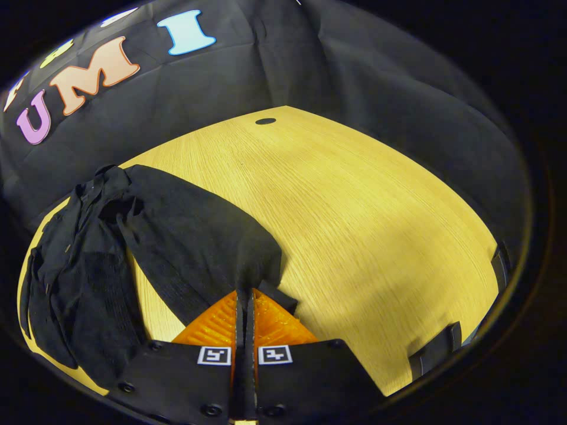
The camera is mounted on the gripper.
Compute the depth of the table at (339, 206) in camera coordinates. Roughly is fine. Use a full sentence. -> Seen from the camera, the table at (339, 206) lies at a depth of 205 mm.
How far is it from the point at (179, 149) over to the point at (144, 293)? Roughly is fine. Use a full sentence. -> A string stretched from the point at (179, 149) to the point at (144, 293) would measure 391 mm.
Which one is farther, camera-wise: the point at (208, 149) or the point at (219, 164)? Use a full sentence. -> Of the point at (208, 149) and the point at (219, 164), the one sitting further away is the point at (208, 149).
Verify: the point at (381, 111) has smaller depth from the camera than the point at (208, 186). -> no
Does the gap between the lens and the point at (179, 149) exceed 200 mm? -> yes
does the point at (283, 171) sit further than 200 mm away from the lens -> yes
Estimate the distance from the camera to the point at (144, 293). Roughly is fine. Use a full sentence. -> The camera sees the point at (144, 293) at a depth of 137 mm.
